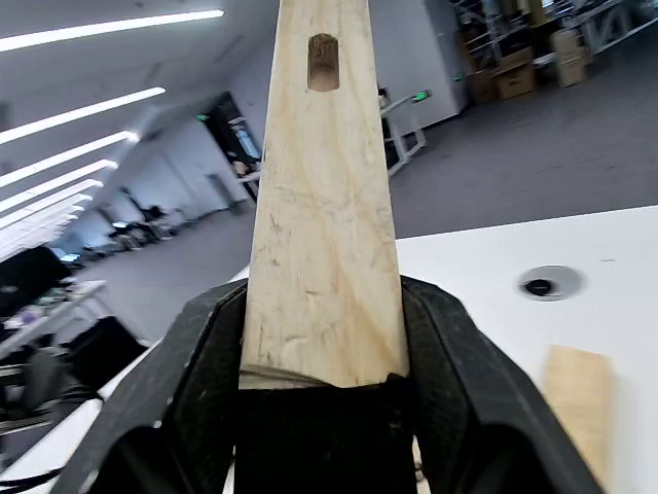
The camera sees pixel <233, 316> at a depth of 6.8 cm.
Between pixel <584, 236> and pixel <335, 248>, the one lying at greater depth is pixel <584, 236>.
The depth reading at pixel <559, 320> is 28.0 cm.
